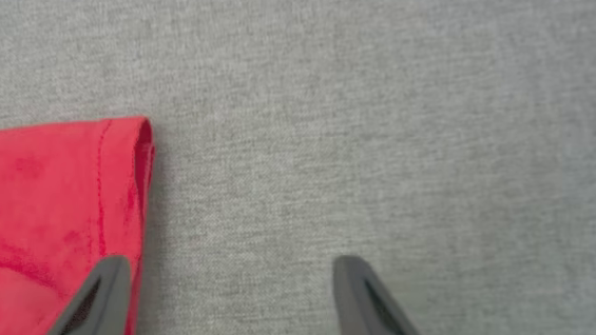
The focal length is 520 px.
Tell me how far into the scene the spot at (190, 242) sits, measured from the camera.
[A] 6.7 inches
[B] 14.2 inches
[A]
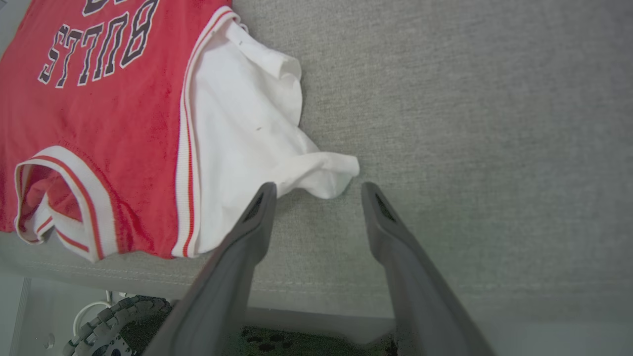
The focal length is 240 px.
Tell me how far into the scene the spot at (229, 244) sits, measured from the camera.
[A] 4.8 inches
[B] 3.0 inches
[B]
